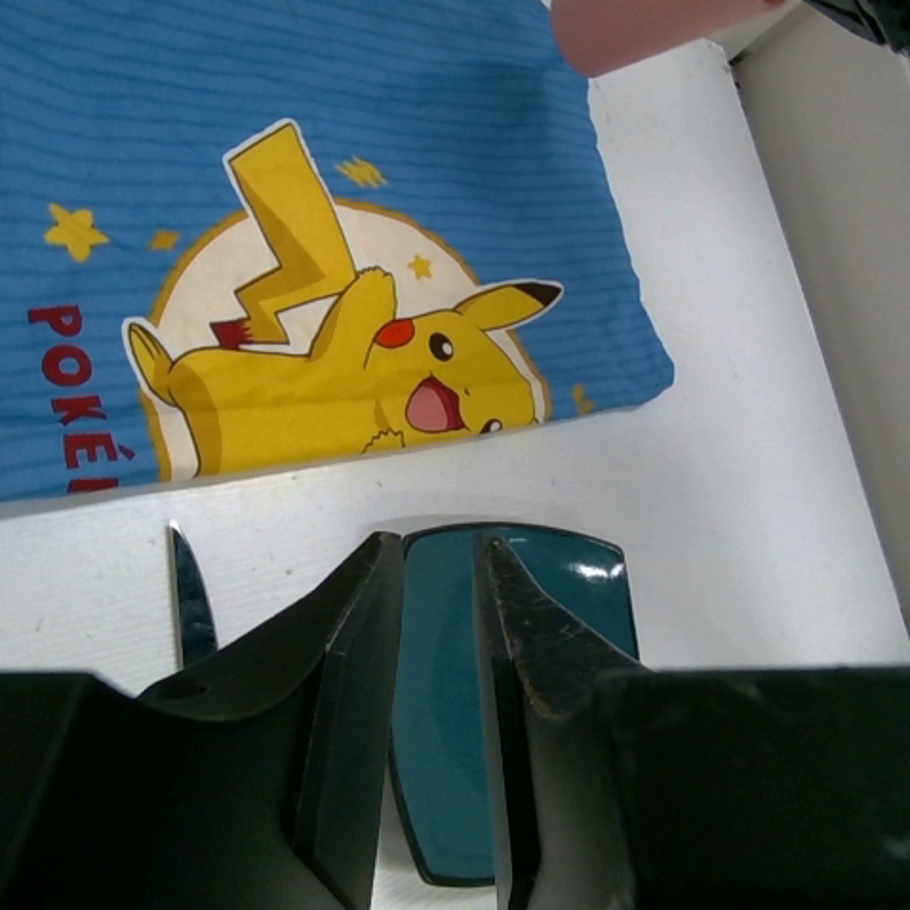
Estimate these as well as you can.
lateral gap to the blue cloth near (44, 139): 18.4 centimetres to the left
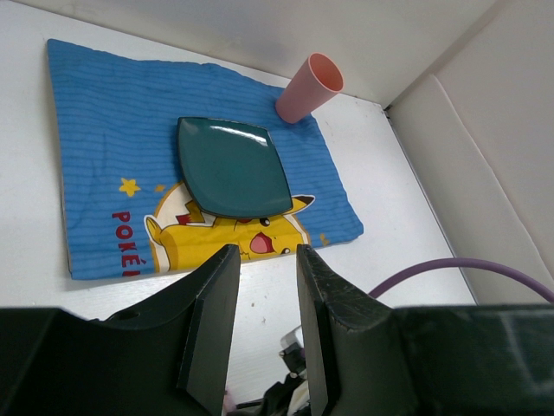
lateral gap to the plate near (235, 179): 6.1 centimetres to the left
